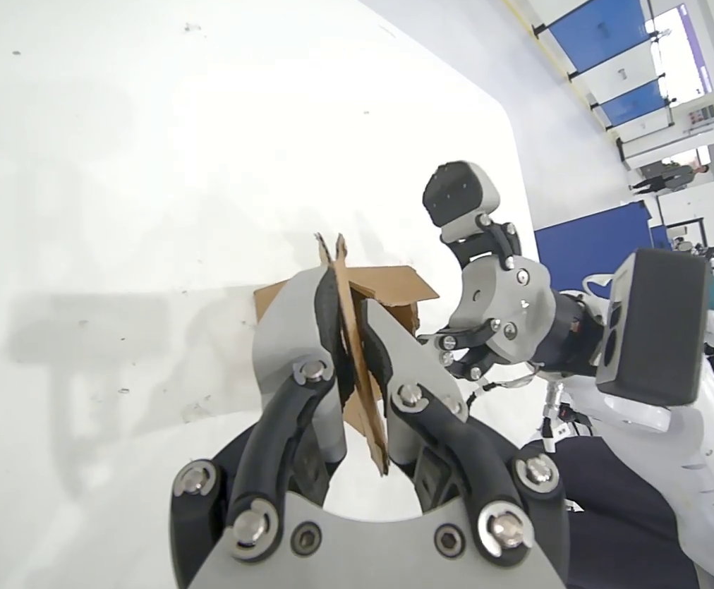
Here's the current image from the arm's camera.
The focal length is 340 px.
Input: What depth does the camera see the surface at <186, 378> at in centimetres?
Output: 20.6 cm.
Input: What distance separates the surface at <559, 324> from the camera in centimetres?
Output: 22.4 cm.
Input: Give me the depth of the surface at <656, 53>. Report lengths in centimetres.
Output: 365.0 cm.
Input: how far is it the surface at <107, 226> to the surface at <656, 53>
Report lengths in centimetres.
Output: 586.1 cm.
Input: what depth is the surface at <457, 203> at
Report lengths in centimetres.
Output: 23.1 cm.
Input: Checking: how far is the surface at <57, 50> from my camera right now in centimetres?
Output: 18.4 cm.
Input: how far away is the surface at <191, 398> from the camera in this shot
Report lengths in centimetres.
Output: 20.6 cm.
